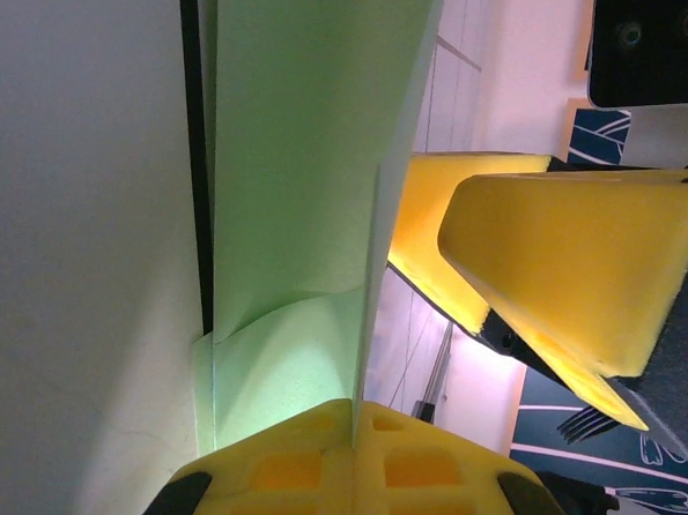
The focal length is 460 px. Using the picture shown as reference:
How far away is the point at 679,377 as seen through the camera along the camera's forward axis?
0.250 ft

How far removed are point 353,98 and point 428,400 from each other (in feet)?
1.47

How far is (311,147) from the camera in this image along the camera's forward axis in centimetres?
9.0

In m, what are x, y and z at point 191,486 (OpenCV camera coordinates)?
(-0.021, 0.031, 0.061)

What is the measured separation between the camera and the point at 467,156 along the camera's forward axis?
12.5cm

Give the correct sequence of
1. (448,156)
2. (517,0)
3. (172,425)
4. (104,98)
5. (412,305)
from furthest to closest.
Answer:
(517,0) > (412,305) > (448,156) > (172,425) > (104,98)

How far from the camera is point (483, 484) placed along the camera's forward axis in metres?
0.06

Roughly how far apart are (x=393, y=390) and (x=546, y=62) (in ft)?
1.46

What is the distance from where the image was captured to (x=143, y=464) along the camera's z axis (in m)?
0.07

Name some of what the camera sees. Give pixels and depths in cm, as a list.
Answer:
- folded green paper (308, 151): 9.0 cm

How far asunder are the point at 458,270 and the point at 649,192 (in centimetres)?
3.2

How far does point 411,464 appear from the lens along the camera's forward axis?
0.237ft

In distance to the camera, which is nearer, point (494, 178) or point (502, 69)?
point (494, 178)

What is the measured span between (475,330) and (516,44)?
19.65 inches

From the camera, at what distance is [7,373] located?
0.156ft

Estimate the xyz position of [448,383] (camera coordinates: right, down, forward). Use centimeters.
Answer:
(15.9, 19.3, 69.8)

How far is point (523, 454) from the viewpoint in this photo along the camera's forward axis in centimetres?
68.2

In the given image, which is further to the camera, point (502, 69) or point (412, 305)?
point (502, 69)
